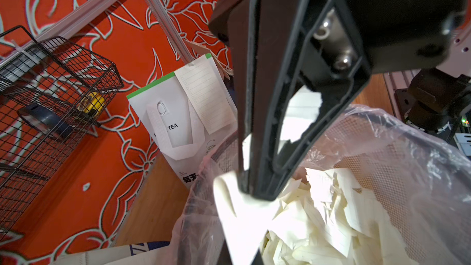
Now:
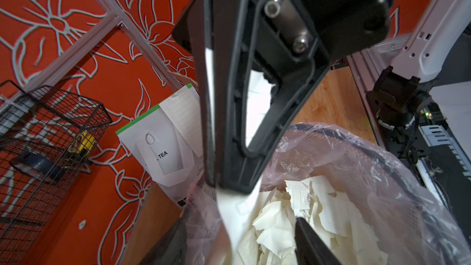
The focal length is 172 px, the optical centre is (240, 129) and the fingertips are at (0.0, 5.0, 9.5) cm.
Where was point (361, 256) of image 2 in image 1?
[388, 261]
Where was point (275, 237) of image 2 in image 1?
[288, 226]
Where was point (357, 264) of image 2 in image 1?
out of view
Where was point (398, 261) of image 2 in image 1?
out of view
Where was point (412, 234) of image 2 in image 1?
out of view
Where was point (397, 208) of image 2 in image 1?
[457, 213]
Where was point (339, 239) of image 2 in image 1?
[362, 238]
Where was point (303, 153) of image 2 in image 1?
[334, 139]
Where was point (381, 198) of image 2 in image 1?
[437, 198]
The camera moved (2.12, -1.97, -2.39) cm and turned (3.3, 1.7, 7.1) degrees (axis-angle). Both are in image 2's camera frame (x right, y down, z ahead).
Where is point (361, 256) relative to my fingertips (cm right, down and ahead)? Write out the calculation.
Same point in image 1: (388, 261)
Lens distortion: small
With the camera's turn undone = (388, 261) rotated by (-3.3, -1.7, -7.1) degrees = (401, 254)
Parallax in x = 401 - 361 = 40 px
Pixels from centre = 401 - 240 = 161 px
Depth = (focal length * move right - pixels from centre * move ahead) / parallax = (172 * 2.12 - 161 * (-2.39)) / 40 = (364.64 - (-384.79)) / 40 = 749.43 / 40 = 18.7 cm
Right of the camera: about 13.1 cm
Down from the camera: about 13.0 cm
From the fingertips = (right, down, depth) - fingertips = (13.1, 13.0, 18.7) - (0.0, 5.0, 9.5) = (13.1, 8.0, 9.2) cm
Is that point where the fingertips would close? no
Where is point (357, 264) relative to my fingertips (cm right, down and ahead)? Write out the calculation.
Same point in image 1: out of view, so can't triangulate
Depth by eye: about 19.1 cm
Right of the camera: about 13.0 cm
Down from the camera: about 14.2 cm
From the fingertips = (right, down, depth) - fingertips = (13.0, 14.2, 19.1) - (0.0, 5.0, 9.5) = (13.0, 9.2, 9.6) cm
Is that point where the fingertips would close? no
